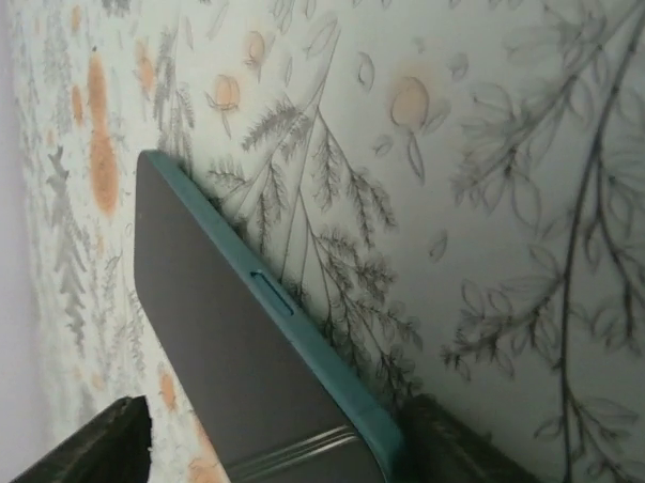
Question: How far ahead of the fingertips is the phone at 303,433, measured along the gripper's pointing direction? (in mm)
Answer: approx. 8 mm

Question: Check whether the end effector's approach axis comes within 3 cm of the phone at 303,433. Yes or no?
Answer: yes

